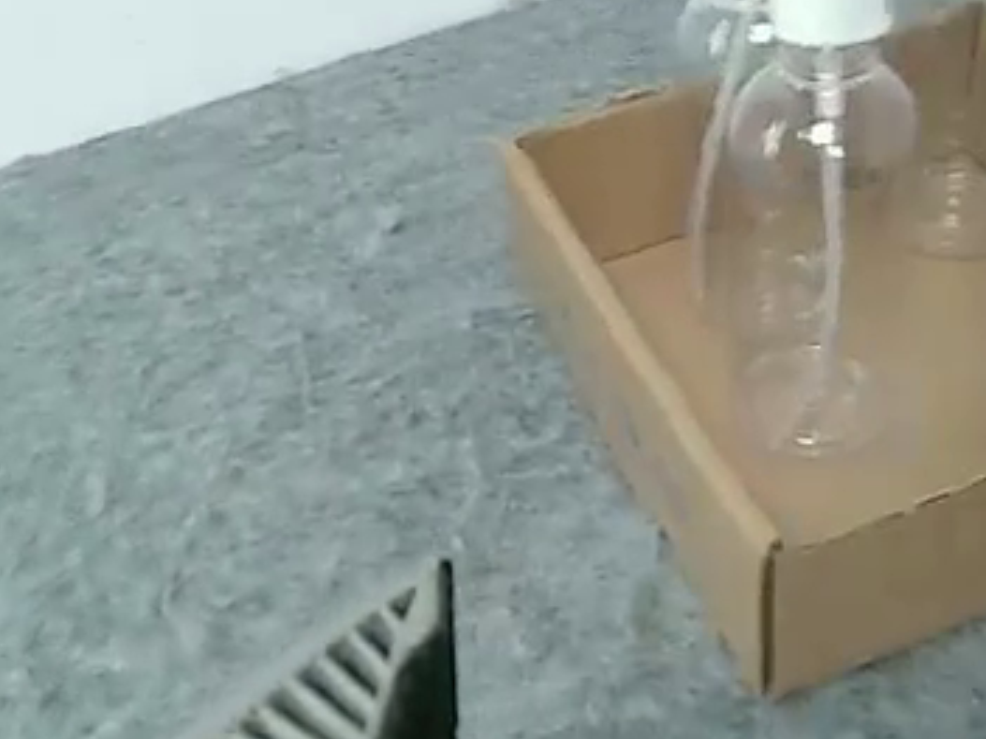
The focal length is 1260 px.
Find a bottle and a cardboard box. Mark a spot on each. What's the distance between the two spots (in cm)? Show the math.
Bottle: at (824, 127), depth ≈ 26.4 cm
Cardboard box: at (824, 569), depth ≈ 24.6 cm
Gap across the image ≈ 8.9 cm
Depth gap = 26.4 - 24.6 = 1.8 cm
Straight-line distance = sqrt(gap across the image^2 + depth gap^2) = sqrt(8.9^2 + 1.8^2) = 9.1 cm
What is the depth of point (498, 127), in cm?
45.2
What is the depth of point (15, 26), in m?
0.441
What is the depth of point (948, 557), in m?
0.259
